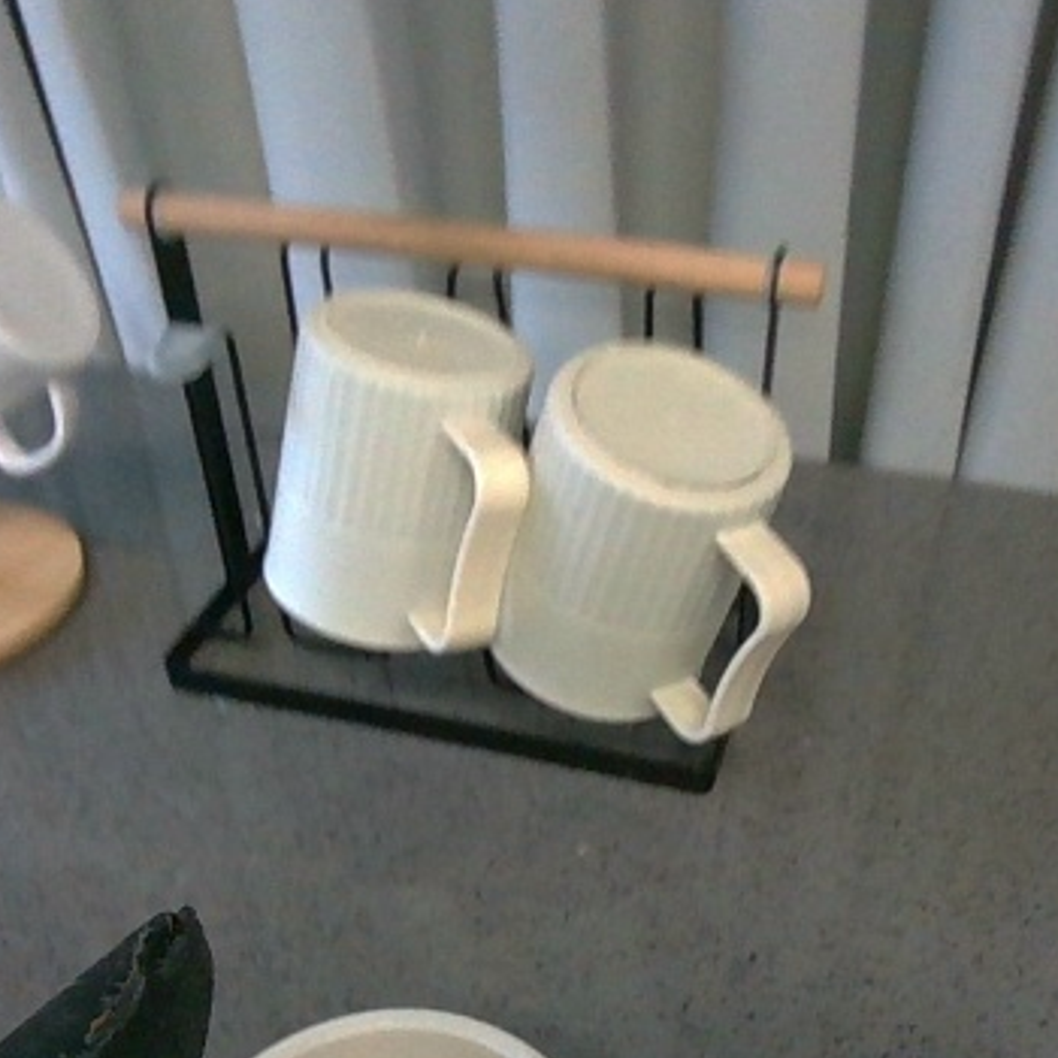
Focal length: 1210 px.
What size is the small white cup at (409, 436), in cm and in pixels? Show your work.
Real span ~ 12.2 cm
Edges: (378, 647), (430, 297)
Span in pixels = sqrt((430 - 378)**2 + (647 - 297)**2) = 354 px
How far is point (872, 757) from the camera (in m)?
0.465
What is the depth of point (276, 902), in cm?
41.0
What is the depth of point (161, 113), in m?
0.625
